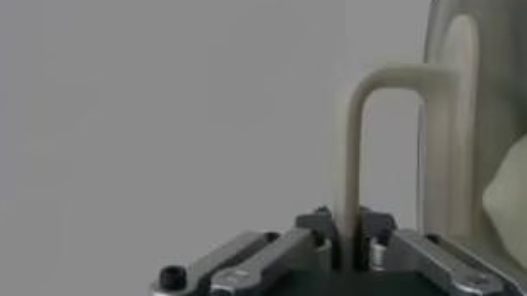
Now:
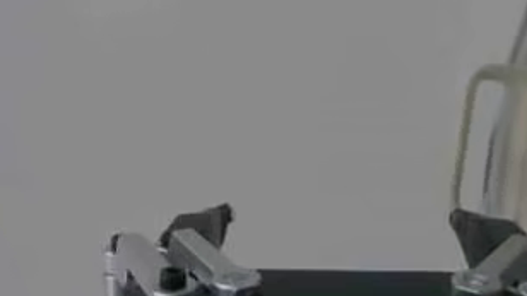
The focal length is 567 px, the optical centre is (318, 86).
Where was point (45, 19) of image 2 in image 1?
out of view
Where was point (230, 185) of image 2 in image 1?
[118, 236]
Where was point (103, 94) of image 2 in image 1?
out of view
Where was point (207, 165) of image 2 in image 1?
[83, 220]
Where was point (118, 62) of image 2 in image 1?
out of view
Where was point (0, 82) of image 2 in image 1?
out of view
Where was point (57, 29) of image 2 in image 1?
out of view
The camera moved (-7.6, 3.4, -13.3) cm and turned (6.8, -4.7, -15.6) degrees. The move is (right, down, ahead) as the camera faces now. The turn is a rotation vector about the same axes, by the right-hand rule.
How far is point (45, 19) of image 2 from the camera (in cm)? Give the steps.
In image 1: out of view, so can't triangulate
Estimated depth ≈ 64.2 cm
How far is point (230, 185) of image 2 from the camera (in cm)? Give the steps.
In image 1: (118, 236)
Lens distortion: small
Without the rotation = (118, 236) rotated by (-6.8, 4.7, 15.6) degrees = (121, 250)
Disparity in x = 121 − 230 = -109 px
Pixels from centre = 121 − 318 = -197 px
Depth = (focal length × move right − pixels from centre × move ahead) / disparity = (567 × (-7.6) − (-197) × (-13.3)) / (-109) = (-4309.2 − 2620.1) / (-109) = -6929.3 / (-109) = 63.6 cm
